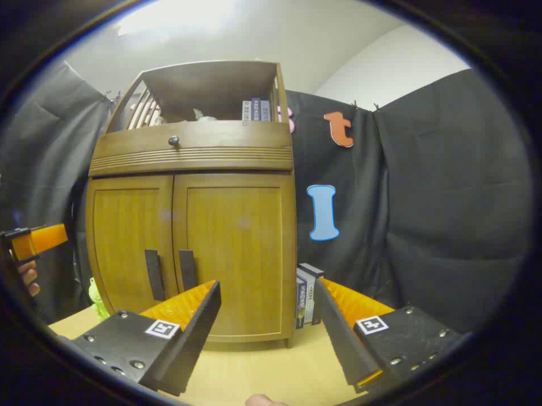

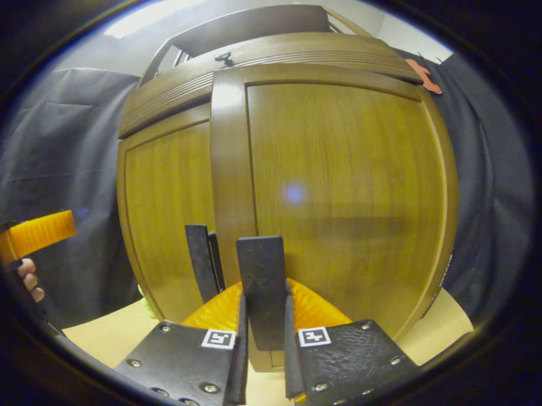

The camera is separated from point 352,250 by 0.17m.
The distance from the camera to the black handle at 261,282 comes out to 0.13m.
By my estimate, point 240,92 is 0.16m from the camera.
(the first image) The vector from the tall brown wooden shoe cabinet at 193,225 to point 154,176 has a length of 0.17m.
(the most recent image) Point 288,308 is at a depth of 0.10m.
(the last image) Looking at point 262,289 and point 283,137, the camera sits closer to point 262,289.
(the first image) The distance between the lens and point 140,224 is 0.34m.
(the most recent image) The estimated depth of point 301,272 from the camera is 0.18m.
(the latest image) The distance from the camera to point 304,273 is 0.18m.
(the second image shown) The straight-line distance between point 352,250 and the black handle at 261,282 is 0.10m.
